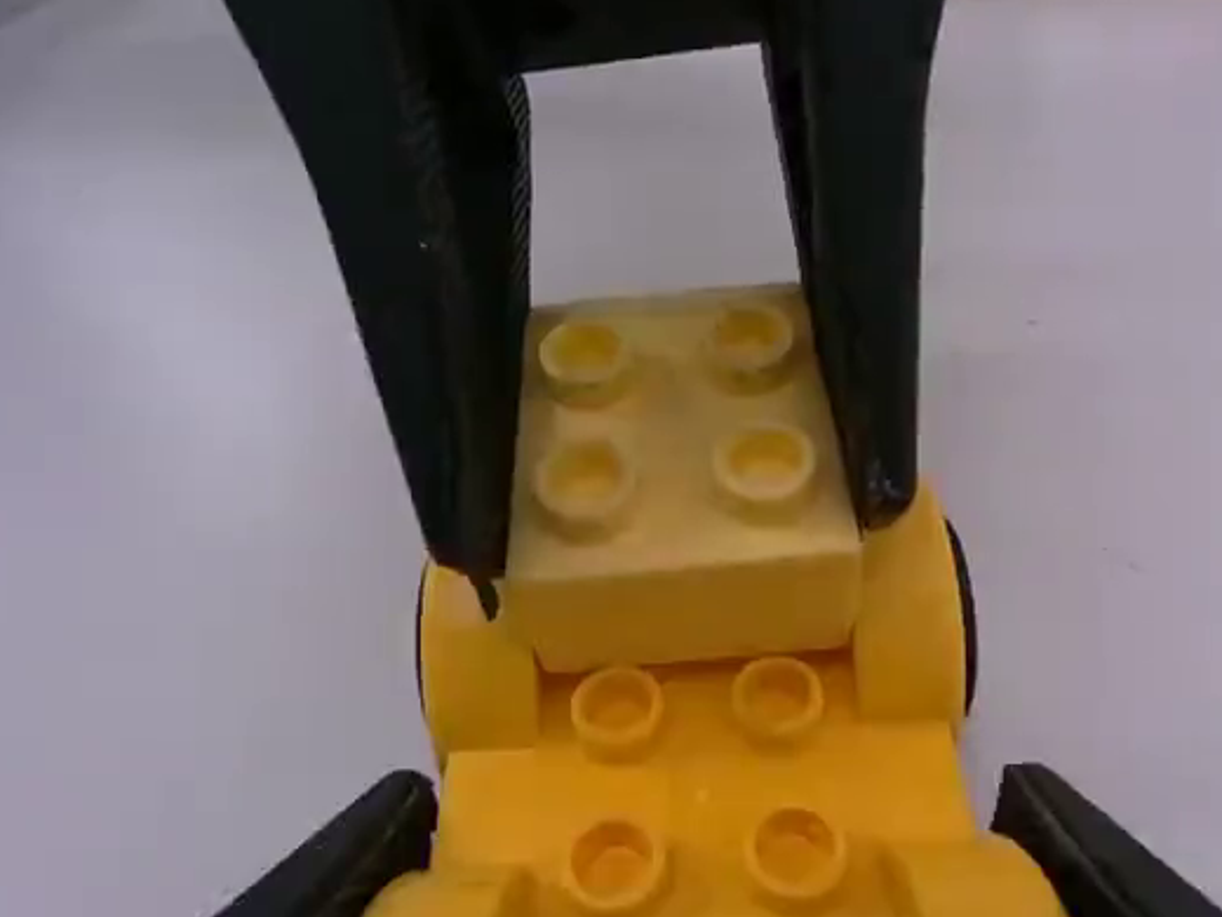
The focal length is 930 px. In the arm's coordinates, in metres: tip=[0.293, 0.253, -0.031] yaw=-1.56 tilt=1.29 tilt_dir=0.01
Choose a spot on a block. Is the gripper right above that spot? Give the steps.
Block: at (677, 429)
Going straight down, the gripper lands at: (730, 821)
Error right in the image ≈ -0.005 m
Error up in the image ≈ 0.026 m
Image right, in the arm's axes = (cos(yaw), sin(yaw)) = (cos(-1.56), sin(-1.56)) = (0.011, -1.000)
Image up, in the arm's axes = (-sin(yaw), cos(yaw)) = (1.000, 0.011)
Move = error right · image right + error up · image up = -0.005 · (0.011, -1.000) + 0.026 · (1.000, 0.011) = (0.026, 0.005) m
Target = tip + move = (0.293, 0.253) + (0.026, 0.005) = (0.319, 0.258) m
Distance to move = √(0.026² + 0.005²) = 0.026 m
Lined up (within 0.02 m)? 0.026 ≥ 0.02, so no
